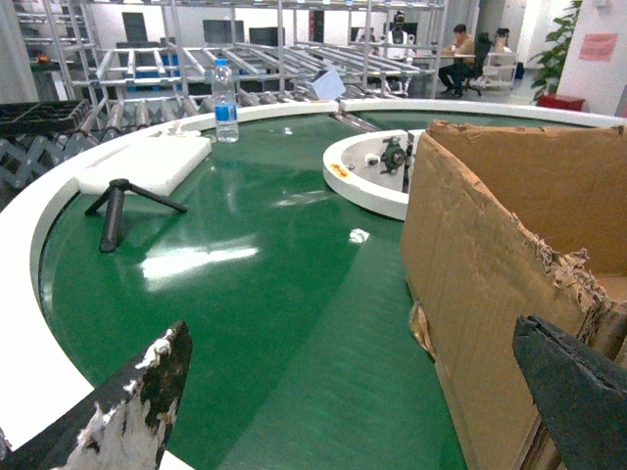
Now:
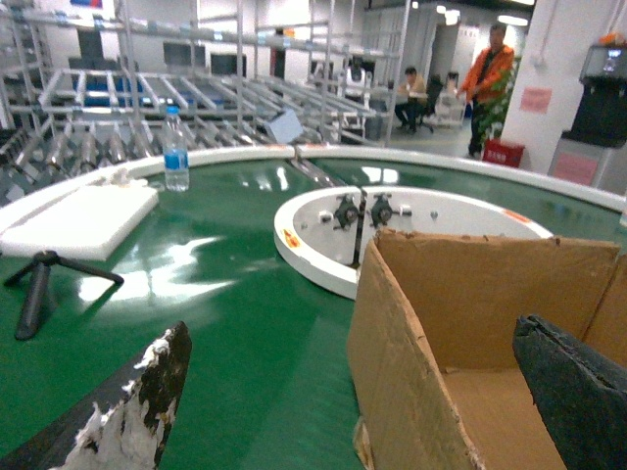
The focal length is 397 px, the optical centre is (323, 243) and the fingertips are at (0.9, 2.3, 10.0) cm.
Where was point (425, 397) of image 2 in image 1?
[482, 230]
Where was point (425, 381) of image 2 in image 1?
[483, 215]
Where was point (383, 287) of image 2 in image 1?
[437, 165]
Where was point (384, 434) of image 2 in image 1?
[441, 297]
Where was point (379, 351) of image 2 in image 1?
[435, 226]
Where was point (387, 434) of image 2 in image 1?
[444, 295]
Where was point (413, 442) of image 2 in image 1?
[471, 279]
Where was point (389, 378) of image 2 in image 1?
[445, 244]
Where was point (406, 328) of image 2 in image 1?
[462, 184]
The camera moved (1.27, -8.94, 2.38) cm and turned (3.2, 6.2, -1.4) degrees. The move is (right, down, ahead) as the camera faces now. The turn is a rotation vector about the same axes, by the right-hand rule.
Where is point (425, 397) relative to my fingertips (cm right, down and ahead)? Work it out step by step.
Match in image 1: (482, 230)
Lens distortion: small
With the camera's turn undone = (482, 230) rotated by (-3.2, -6.2, 1.4) degrees = (434, 256)
Disparity in y = 256 − 397 = -141 px
Pixels from centre = 256 − 243 = 13 px
Depth = (focal length × move down − pixels from centre × move ahead) / disparity = (397 × (-8.94) − 13 × 2.38) / (-141) = (-3549.18 − 30.94) / (-141) = -3580.12 / (-141) = 25.4 cm
Right of the camera = (x − centre x) × depth / focal length = (425 − 323) × 25.4 / 397 = 6.5 cm
Down from the camera = (y − centre y) × depth / focal length = (397 − 243) × 25.4 / 397 = 9.9 cm
Offset = (right, down, depth) − fingertips = (6.5, 9.9, 25.4) − (0.9, 2.3, 10.0) = (5.6, 7.6, 15.4) cm
If I closed now, would that point be between the fingertips? no
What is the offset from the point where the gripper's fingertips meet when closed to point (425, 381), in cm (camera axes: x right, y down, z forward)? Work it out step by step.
Match in image 1: (483, 215)
Lens distortion: small
With the camera's turn undone = (483, 215) rotated by (-3.2, -6.2, 1.4) degrees = (435, 241)
Disparity in y = 241 − 381 = -140 px
Pixels from centre = 241 − 243 = -2 px
Depth = (focal length × move down − pixels from centre × move ahead) / disparity = (397 × (-8.94) − (-2) × 2.38) / (-140) = (-3549.18 − (-4.76)) / (-140) = -3544.42 / (-140) = 25.3 cm
Right of the camera = (x − centre x) × depth / focal length = (425 − 323) × 25.3 / 397 = 6.5 cm
Down from the camera = (y − centre y) × depth / focal length = (381 − 243) × 25.3 / 397 = 8.8 cm
Offset = (right, down, depth) − fingertips = (6.5, 8.8, 25.3) − (0.9, 2.3, 10.0) = (5.6, 6.5, 15.3) cm
If I closed now, would that point be between the fingertips? no
